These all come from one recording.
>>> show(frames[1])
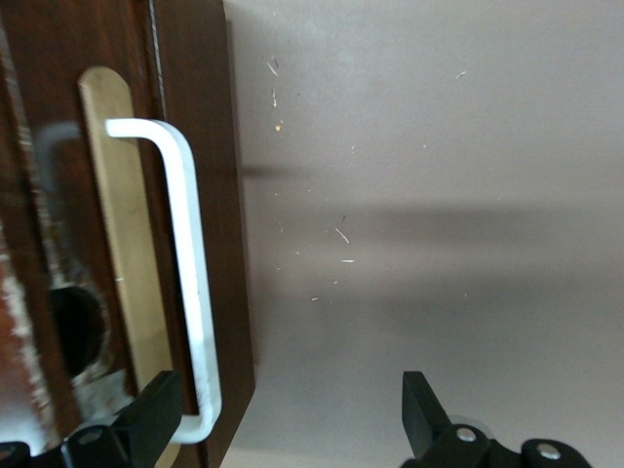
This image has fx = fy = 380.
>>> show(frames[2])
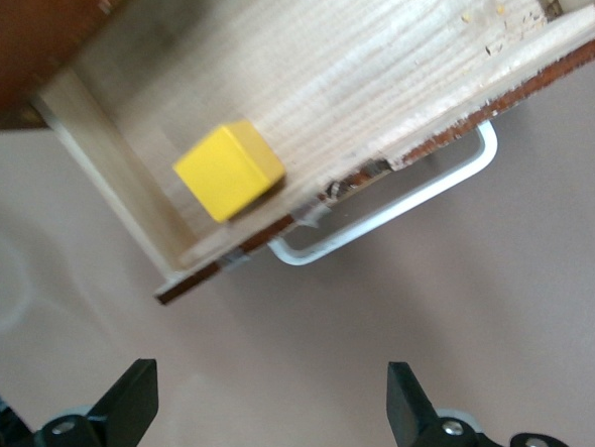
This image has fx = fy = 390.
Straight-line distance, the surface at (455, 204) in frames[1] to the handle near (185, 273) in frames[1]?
21.3 centimeters
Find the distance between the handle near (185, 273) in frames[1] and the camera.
17.7 centimeters
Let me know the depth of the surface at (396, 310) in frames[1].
32.9 centimeters
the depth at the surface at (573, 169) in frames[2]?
36.1 centimeters
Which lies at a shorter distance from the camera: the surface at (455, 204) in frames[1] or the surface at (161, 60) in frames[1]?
the surface at (161, 60) in frames[1]
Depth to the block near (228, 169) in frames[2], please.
25.6 centimeters
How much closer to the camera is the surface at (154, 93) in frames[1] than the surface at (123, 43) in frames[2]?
8.5 centimeters
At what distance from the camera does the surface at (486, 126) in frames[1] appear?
27.8 centimeters
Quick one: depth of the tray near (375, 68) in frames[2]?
26.6 centimeters
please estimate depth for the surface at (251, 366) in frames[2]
50.4 centimeters
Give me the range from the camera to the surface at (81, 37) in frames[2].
20.8 centimeters
